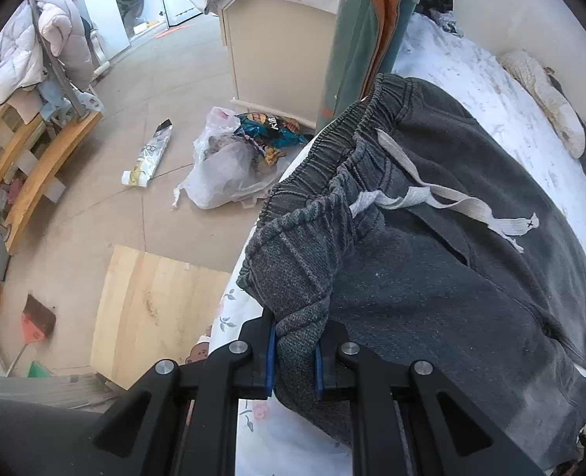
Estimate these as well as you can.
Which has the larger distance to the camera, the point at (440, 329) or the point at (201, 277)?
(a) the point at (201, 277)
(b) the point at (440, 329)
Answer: (a) the point at (201, 277)
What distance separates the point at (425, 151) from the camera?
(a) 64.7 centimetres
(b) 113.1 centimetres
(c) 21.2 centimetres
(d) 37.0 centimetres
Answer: (c) 21.2 centimetres
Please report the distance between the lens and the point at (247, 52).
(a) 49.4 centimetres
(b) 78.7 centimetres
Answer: (a) 49.4 centimetres
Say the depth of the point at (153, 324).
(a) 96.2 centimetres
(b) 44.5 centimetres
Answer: (b) 44.5 centimetres
